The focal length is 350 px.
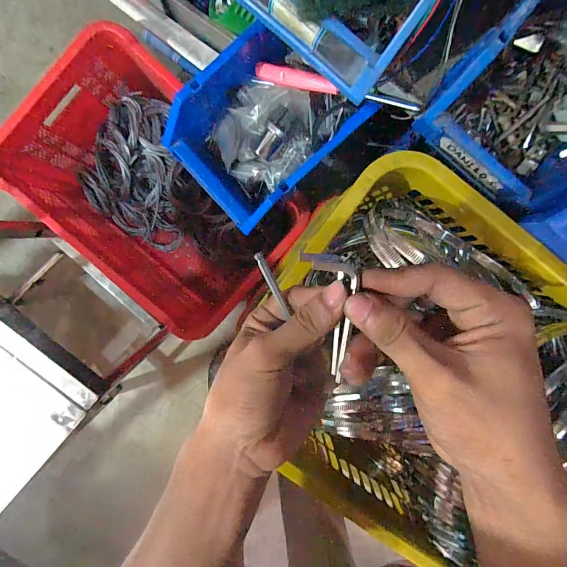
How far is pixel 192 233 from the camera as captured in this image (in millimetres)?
938

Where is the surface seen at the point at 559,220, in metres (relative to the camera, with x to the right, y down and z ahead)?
(0.273, -0.062, 0.342)

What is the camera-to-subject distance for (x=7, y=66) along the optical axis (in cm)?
87.7

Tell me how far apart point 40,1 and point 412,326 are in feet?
4.005

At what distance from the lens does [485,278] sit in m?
0.438

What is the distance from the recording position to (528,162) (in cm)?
37.4

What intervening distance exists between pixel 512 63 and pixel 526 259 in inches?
8.13

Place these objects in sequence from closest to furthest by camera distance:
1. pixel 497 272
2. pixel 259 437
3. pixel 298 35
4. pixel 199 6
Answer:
pixel 259 437, pixel 298 35, pixel 497 272, pixel 199 6

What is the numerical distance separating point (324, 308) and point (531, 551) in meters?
0.169

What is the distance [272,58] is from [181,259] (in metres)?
0.591

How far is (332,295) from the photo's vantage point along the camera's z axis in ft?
0.636

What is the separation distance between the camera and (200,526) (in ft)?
0.689

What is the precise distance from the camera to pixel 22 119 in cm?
64.3

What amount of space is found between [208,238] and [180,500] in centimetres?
77.9

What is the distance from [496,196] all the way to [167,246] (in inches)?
31.23

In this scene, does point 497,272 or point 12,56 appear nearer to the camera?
point 497,272

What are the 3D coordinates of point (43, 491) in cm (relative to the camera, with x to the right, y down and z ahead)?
(-70.3, 61.0, 101.3)

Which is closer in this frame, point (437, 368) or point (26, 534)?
point (437, 368)

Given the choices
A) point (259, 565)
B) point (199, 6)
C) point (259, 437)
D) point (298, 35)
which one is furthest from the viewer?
point (259, 565)

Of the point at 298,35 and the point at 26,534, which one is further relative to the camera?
the point at 26,534

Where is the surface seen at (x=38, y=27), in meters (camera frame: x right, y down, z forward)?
(-0.623, -0.651, 0.879)

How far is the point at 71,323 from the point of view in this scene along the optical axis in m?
0.981

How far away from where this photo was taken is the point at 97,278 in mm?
841
